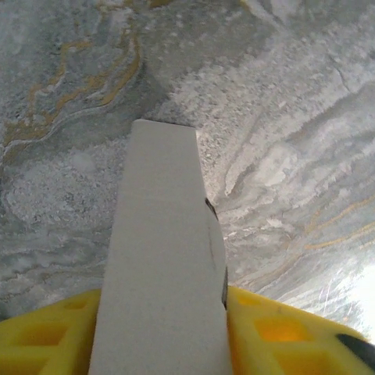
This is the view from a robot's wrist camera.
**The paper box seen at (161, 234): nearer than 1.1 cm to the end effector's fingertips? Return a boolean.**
False

